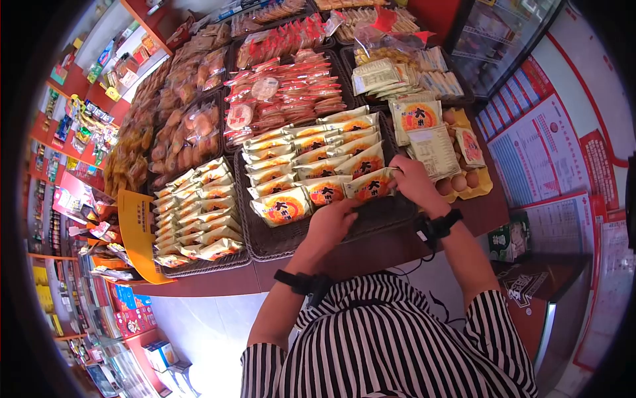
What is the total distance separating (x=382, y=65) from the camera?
44.9 centimetres

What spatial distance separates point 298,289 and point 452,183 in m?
0.451

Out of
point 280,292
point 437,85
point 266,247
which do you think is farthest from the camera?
point 437,85

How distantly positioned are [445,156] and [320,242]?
1.107 ft

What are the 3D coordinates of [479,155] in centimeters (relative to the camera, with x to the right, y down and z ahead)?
(41.5, -13.8, 45.7)

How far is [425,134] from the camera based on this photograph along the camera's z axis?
421 mm

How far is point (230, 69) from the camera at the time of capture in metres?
0.557

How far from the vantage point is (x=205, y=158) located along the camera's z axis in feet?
1.737

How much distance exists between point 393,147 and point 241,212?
0.381 meters

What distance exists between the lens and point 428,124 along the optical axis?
42.4 centimetres

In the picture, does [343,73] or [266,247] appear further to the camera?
[343,73]

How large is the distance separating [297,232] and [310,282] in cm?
18.6

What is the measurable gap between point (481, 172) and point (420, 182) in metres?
0.289

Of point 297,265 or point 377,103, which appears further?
point 377,103

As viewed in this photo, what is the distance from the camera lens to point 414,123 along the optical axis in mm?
426

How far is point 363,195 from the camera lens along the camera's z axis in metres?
0.436

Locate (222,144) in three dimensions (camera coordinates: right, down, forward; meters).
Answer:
(-0.316, -0.168, 0.506)

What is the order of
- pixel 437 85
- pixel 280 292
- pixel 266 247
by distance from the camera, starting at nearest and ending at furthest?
pixel 280 292 → pixel 266 247 → pixel 437 85

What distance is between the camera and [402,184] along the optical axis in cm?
36.4

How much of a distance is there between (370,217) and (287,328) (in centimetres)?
30.2

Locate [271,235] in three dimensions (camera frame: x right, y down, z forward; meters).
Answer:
(-0.152, 0.078, 0.485)

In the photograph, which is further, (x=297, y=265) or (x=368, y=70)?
(x=368, y=70)

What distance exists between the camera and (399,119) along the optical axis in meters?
0.431
